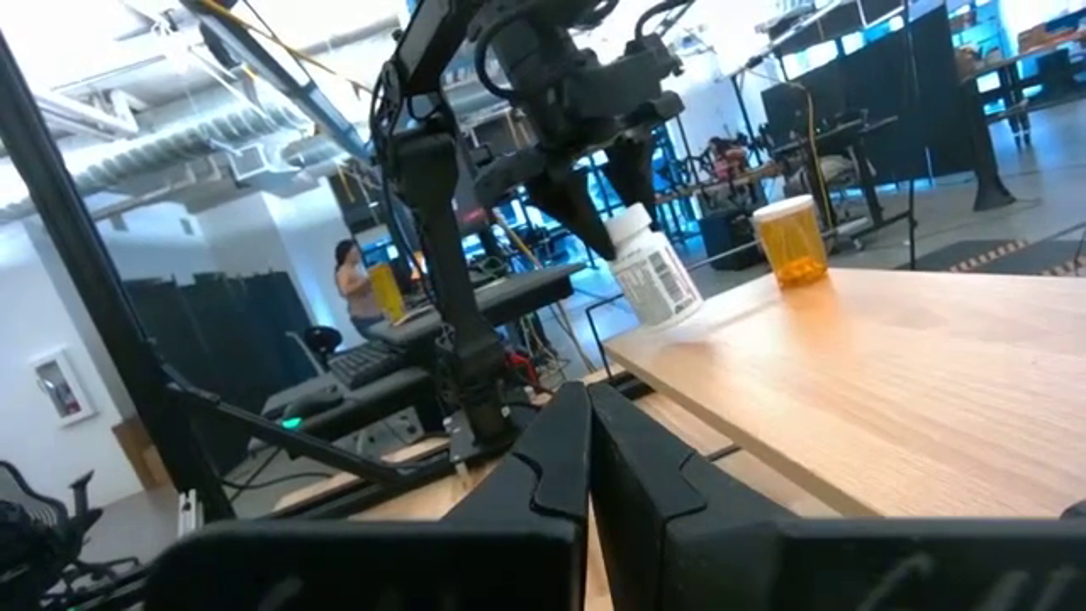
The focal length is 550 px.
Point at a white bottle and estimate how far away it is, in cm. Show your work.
Pixel: (662, 294)
Edge pixels: (616, 216), (676, 319)
Size in pixels = √((676 - 616)² + (319 - 216)²) = 119 px
True size ≈ 9.1 cm
Depth = focal length · true size / size in pixels = 550 · 9.1 / 119 = 42.1 cm
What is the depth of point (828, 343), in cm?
31.1
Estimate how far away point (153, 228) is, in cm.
401.1
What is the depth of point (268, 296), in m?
4.259
